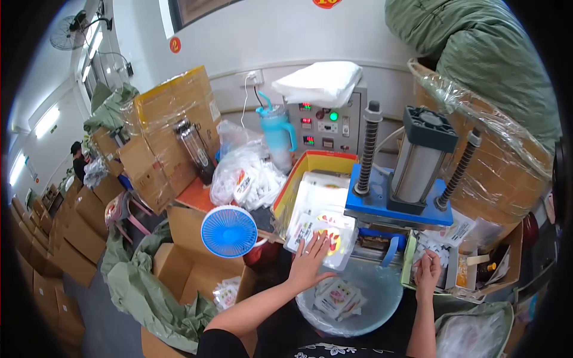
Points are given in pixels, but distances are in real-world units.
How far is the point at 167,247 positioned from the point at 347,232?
96.7 cm

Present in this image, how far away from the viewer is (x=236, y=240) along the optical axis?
50.4 cm

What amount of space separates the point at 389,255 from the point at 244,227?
0.424 meters

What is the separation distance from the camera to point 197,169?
0.742 meters

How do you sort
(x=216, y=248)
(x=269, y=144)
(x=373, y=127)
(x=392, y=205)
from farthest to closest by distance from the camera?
(x=269, y=144)
(x=216, y=248)
(x=392, y=205)
(x=373, y=127)

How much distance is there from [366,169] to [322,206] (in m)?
0.287

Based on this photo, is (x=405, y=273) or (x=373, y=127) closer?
(x=373, y=127)

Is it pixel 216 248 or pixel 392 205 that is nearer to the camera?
pixel 392 205

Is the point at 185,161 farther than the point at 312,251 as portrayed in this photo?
Yes

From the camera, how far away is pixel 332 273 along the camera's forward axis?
1.477ft

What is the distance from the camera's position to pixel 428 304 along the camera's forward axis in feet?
0.862

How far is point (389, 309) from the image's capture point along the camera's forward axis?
1.411 ft

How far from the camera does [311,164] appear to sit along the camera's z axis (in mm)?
720

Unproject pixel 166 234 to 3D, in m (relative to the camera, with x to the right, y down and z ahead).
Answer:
(-0.953, 0.406, 1.142)

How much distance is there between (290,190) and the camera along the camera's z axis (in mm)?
623

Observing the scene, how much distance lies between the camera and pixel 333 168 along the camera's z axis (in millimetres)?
691

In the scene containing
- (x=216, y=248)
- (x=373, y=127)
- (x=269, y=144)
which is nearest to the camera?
(x=373, y=127)

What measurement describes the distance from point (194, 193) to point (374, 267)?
0.815 m

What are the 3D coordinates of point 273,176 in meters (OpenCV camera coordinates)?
(-0.062, -0.021, 0.693)

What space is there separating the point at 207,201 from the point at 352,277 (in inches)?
27.70

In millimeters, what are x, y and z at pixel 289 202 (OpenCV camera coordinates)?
(0, 67, 609)

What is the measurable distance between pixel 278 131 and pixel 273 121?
0.044 metres

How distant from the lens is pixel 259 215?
0.628 meters
